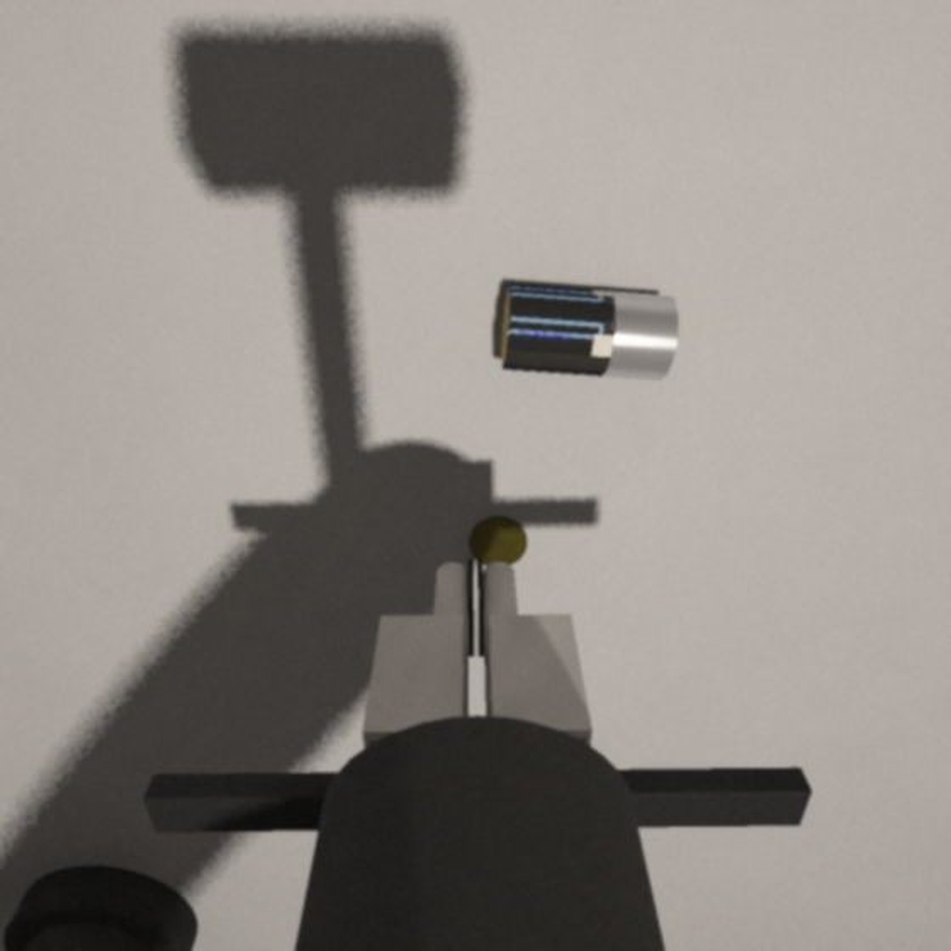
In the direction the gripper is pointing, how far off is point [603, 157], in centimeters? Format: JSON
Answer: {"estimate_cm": 7.9}
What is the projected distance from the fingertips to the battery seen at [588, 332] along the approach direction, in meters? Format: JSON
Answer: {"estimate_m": 0.051}
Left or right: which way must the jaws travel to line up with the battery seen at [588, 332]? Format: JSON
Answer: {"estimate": "right"}
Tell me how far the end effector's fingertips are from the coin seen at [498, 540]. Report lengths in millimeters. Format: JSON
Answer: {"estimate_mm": 79}
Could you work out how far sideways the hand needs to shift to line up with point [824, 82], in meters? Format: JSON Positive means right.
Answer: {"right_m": 0.099}
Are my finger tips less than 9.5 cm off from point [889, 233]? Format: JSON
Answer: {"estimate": false}
